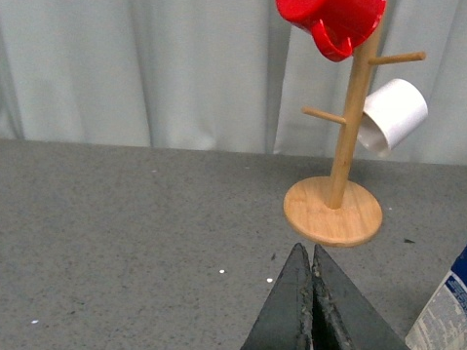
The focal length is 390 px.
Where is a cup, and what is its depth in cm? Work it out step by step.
Pixel: (396, 109)
Endpoints: (360, 142), (416, 89)
Size in pixels = sqrt((416 - 360)^2 + (142 - 89)^2) = 77 px
Physical size ≈ 9.2 cm
Depth = focal length * physical size / size in pixels = 390 * 9.2 / 77 = 46.6 cm
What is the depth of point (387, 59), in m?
0.364
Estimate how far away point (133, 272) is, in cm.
42.2
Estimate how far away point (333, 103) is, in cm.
56.5
